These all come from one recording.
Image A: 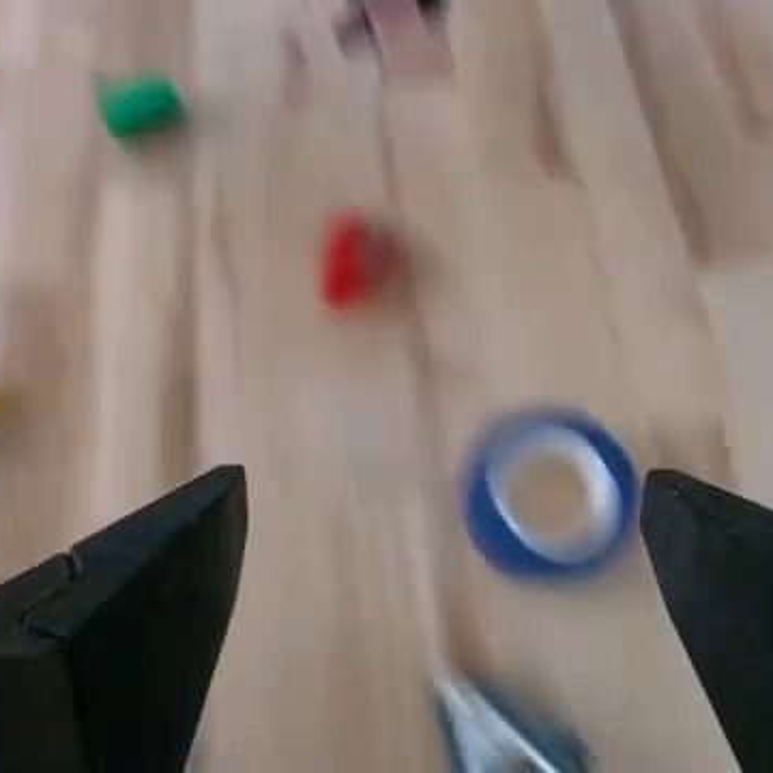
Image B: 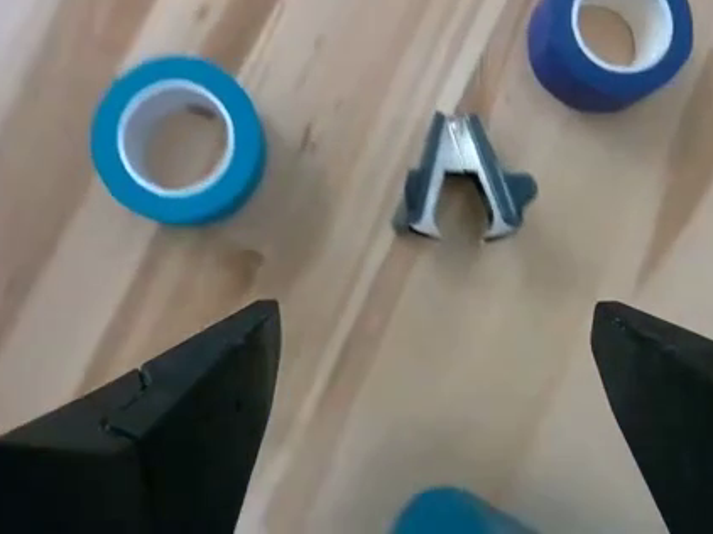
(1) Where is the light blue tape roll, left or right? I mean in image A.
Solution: Right
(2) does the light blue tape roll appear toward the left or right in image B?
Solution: Left
